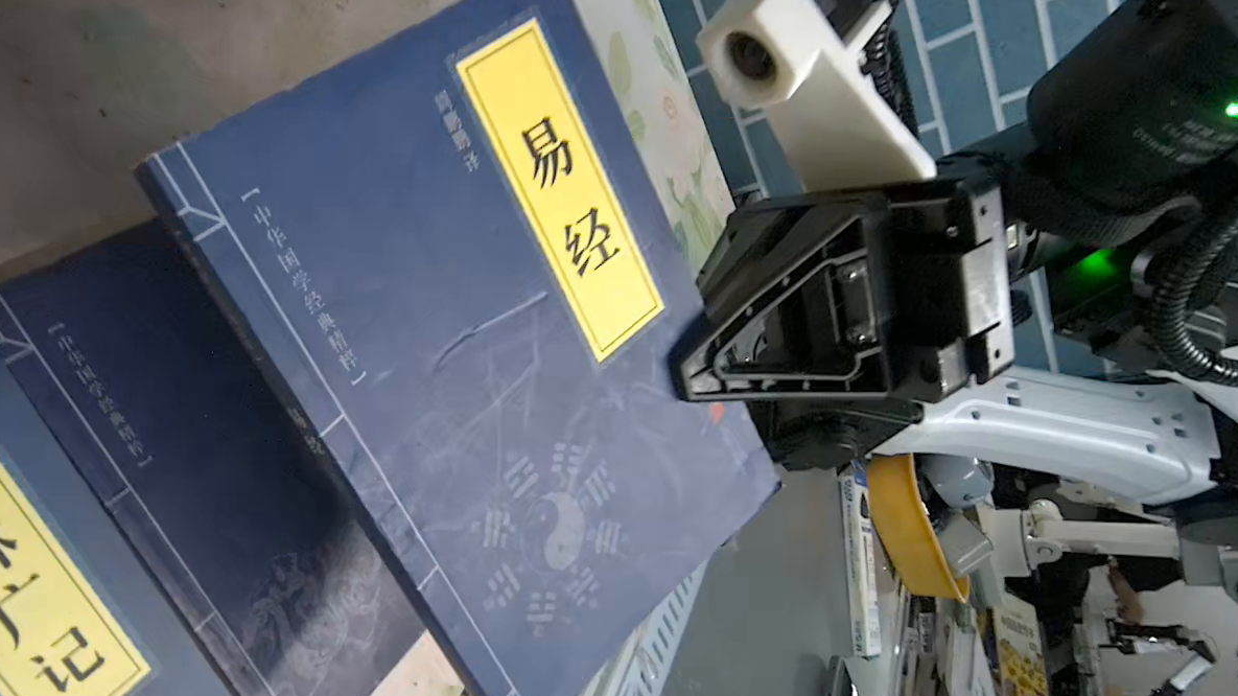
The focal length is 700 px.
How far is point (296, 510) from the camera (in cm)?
25.8
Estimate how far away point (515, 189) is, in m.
0.200
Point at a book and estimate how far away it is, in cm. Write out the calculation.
Pixel: (419, 223)
Edge pixels: (344, 63), (631, 630)
Span in pixels = sqrt((631 - 344)**2 + (630 - 63)**2) = 635 px
Physical span ~ 17.5 cm
Depth = focal length * physical span / span in pixels = 700 * 17.5 / 635 = 19.3 cm
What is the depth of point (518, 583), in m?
0.204
